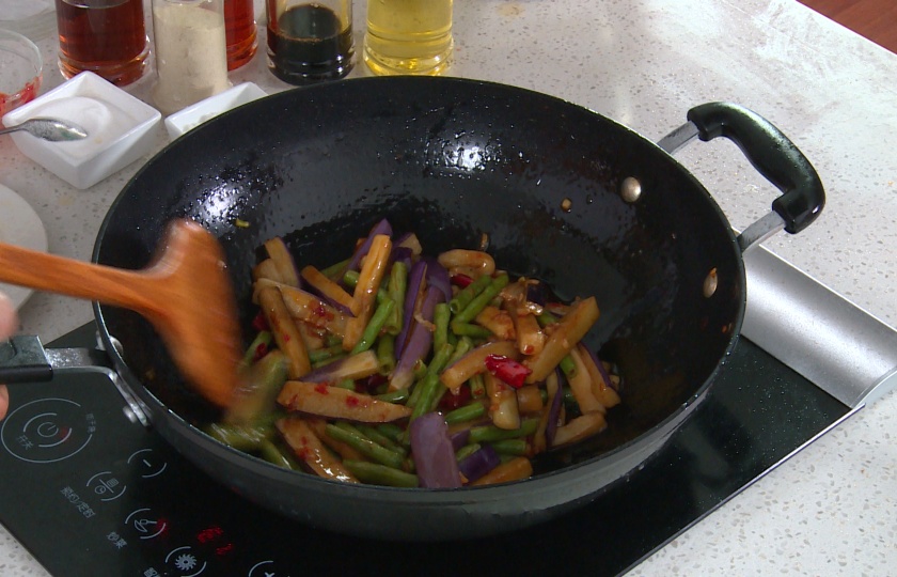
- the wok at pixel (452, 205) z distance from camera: 831 mm
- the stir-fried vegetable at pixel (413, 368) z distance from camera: 754 mm
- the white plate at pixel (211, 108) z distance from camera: 854 mm
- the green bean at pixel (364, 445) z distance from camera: 704 mm
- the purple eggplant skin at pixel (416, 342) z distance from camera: 765 mm
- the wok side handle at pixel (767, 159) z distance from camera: 730 mm
